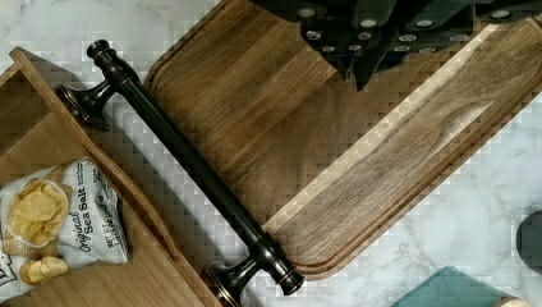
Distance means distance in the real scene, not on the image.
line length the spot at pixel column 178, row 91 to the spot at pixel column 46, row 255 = 21cm
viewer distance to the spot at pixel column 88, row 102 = 38cm
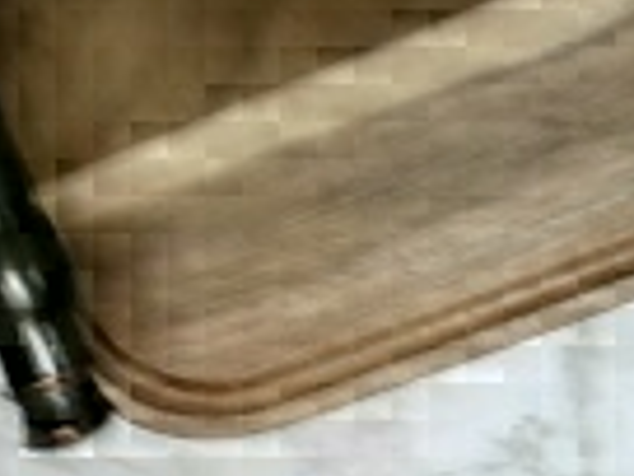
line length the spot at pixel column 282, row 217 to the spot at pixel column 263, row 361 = 4cm
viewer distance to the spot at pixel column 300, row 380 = 41cm
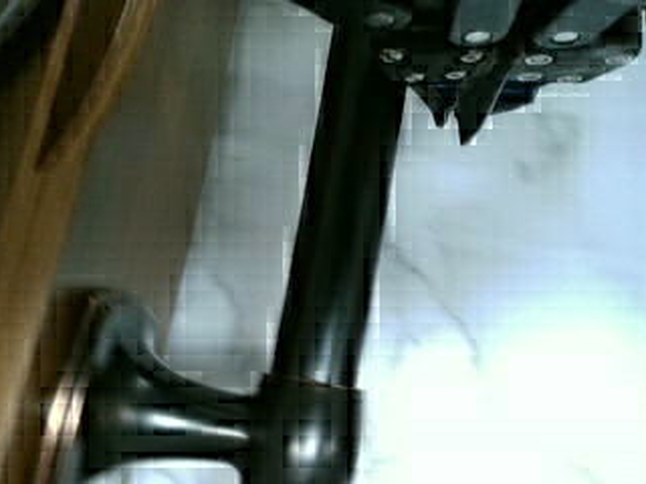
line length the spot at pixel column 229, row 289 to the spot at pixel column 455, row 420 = 10cm
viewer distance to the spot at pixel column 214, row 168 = 25cm
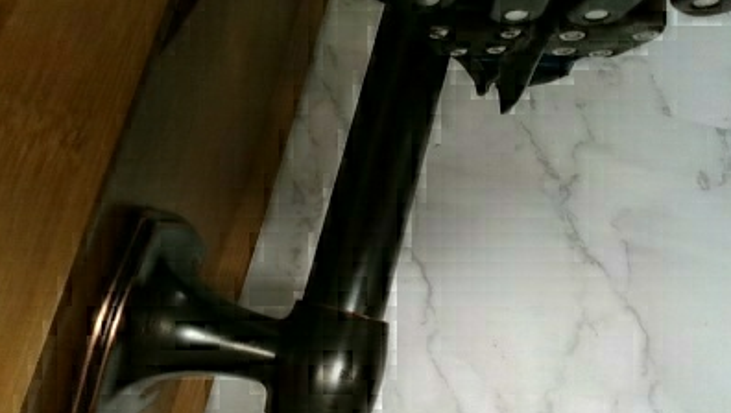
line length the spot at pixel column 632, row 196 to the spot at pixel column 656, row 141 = 3cm
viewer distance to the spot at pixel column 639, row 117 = 24cm
